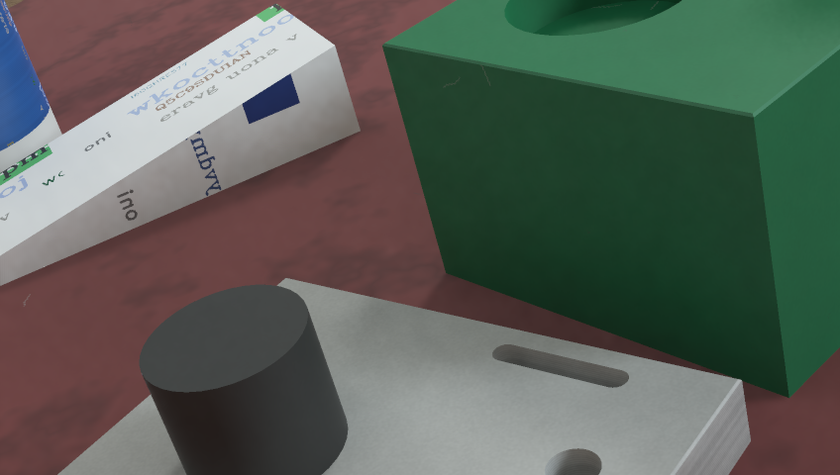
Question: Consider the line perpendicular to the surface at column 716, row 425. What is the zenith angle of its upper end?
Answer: 89°

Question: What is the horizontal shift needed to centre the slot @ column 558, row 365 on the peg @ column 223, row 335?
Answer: 62 mm

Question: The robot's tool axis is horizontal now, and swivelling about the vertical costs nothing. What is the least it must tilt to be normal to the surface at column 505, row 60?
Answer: 89°

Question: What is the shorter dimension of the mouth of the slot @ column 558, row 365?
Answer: 6 mm

